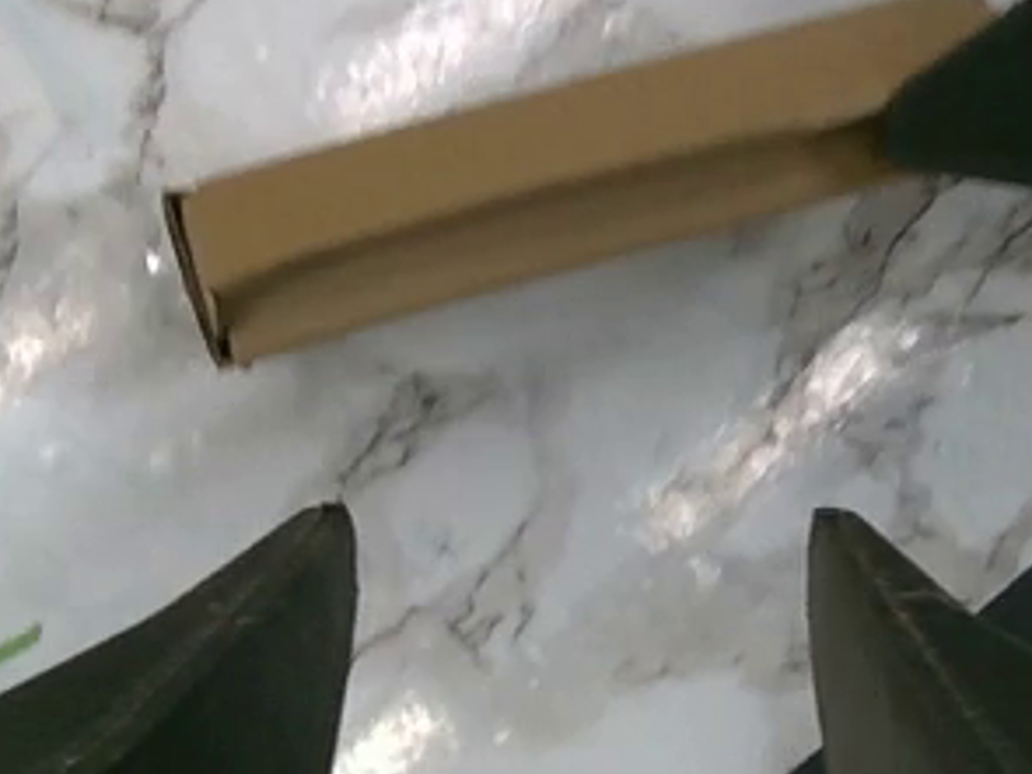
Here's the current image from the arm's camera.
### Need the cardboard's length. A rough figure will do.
107 mm

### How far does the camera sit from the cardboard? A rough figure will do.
186 mm

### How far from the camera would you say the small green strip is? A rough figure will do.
259 mm

